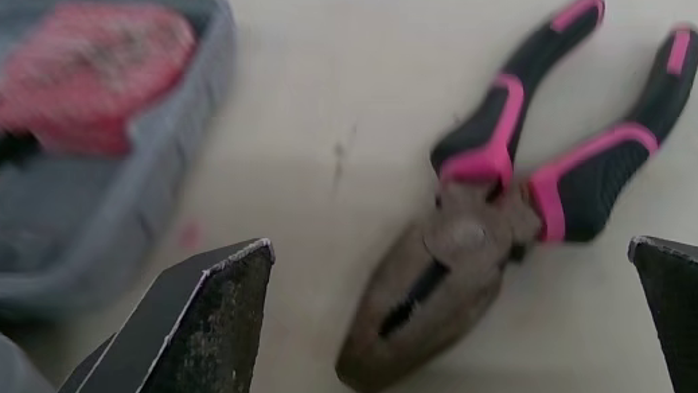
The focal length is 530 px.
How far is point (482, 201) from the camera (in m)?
0.133
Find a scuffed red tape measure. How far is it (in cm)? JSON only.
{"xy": [96, 62], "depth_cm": 16.5}
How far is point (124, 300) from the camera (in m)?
0.129
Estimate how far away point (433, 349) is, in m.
0.116
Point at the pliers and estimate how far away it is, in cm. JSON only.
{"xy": [433, 286], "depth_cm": 12.2}
